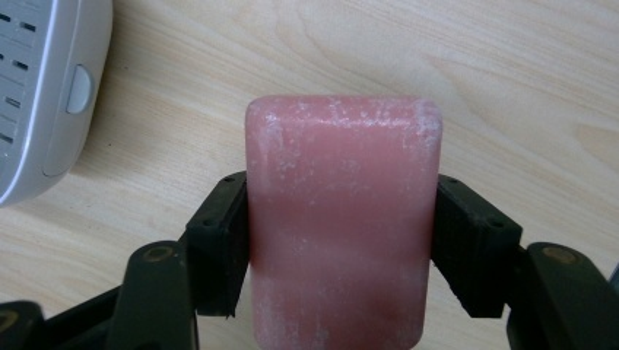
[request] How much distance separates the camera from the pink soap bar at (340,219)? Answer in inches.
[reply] It's 3.2 inches away.
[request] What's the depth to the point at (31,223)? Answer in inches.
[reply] About 7.3 inches from the camera.
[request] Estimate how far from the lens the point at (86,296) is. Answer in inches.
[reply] It's roughly 7.6 inches from the lens.
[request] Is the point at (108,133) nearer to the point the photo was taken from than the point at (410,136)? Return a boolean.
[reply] False
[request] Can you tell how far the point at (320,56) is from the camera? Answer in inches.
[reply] I'd say 6.5 inches.
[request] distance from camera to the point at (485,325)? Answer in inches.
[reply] 7.3 inches or so.
